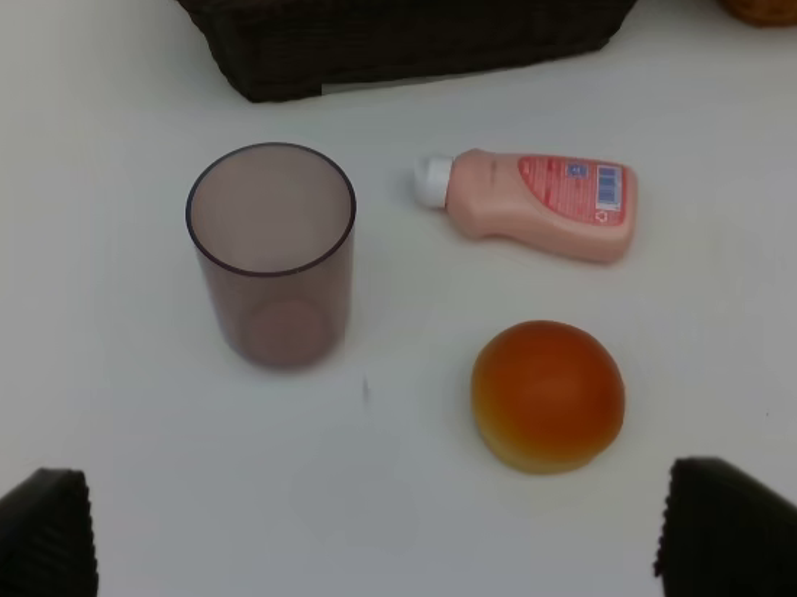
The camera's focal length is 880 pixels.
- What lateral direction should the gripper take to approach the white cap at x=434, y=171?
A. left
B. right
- B.
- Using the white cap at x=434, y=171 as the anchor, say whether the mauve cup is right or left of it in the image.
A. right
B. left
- B.
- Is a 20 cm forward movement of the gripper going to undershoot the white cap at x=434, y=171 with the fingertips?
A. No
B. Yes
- B.
